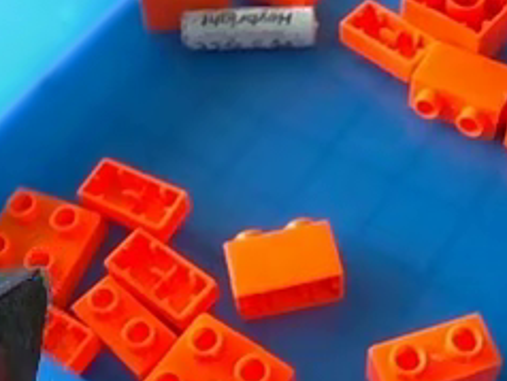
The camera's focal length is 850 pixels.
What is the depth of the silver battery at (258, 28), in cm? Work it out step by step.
Real size: about 4.5 cm
Opposite edges: (181, 31), (315, 26)
Size in the image = sqrt((315 - 181)^2 + (31 - 26)^2) = 134 px
Distance from the camera = focal length * real size / size in the image = 850 * 4.5 / 134 = 28.5 cm
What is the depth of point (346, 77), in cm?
27.4
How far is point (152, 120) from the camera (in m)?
0.272
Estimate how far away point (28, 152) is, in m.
0.269
